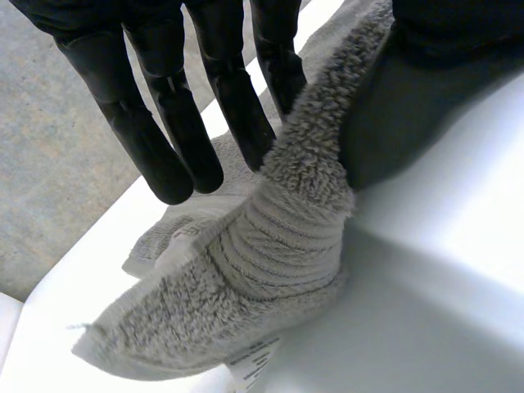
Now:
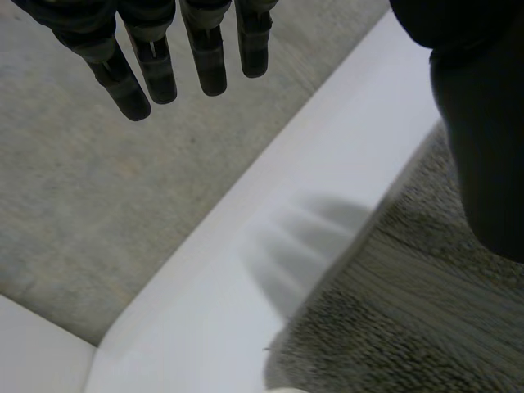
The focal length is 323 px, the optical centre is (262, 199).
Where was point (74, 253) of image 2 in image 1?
[0, 221]
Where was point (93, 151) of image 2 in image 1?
[20, 133]
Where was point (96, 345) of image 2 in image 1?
[23, 301]
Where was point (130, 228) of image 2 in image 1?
[55, 200]
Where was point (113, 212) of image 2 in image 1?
[39, 187]
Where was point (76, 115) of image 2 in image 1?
[3, 101]
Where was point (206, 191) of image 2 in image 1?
[124, 171]
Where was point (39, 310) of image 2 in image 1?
out of view
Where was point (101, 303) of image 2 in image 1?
[28, 265]
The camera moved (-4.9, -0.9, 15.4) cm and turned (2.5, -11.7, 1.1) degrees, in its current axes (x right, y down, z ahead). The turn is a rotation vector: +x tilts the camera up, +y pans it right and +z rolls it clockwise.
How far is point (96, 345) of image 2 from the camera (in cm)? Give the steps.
In image 1: (23, 301)
Lens distortion: small
Without the rotation = (23, 301) rotated by (-2.5, 11.7, -1.1) degrees = (112, 308)
Shift in y = 308 - 345 = -37 px
Pixels from centre = 308 - 199 = 109 px
Depth = (focal length * move down - pixels from centre * move ahead) / shift = (323 * (-0.9) - 109 * 15.4) / (-37) = (-290.7 - 1678.6) / (-37) = -1969.3 / (-37) = 53.2 cm
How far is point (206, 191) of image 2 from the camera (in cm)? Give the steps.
In image 1: (124, 171)
Lens distortion: small
Without the rotation = (124, 171) rotated by (-2.5, 11.7, -1.1) degrees = (197, 188)
Shift in x = 197 - 206 = -9 px, too small to triangulate
Estimated depth ~ 54.1 cm
